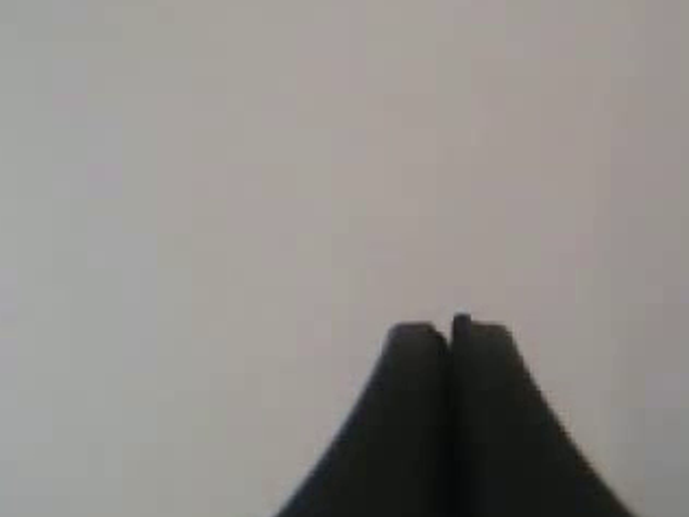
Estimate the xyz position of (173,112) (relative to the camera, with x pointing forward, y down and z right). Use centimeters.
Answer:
(33.4, -4.5, -5.3)

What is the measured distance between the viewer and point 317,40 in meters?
0.35

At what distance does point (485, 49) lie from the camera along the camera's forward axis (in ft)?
1.13

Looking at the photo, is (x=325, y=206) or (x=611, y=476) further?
(x=325, y=206)

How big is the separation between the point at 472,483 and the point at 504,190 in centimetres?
22.2

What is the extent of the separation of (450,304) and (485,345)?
16.9 cm

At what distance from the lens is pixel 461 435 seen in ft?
0.31

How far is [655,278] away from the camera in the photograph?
0.920 feet

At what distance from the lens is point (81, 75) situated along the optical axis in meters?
0.35

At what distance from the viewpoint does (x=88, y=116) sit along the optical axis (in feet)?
1.10

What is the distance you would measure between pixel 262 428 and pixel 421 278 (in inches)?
2.27

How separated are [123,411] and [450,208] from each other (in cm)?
10.1

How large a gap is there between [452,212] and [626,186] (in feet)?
0.17

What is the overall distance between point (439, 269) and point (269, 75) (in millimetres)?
97

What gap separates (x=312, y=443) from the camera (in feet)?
0.84

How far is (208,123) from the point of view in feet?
1.08

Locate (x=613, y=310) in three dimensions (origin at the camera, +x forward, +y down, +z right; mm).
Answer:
(274, 14, 69)

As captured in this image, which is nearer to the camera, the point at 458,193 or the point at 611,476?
the point at 611,476

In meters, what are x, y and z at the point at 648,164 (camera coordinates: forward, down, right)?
(0.308, -0.027, 0.089)

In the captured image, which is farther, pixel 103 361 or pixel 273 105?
pixel 273 105

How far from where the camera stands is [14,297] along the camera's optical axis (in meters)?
0.29
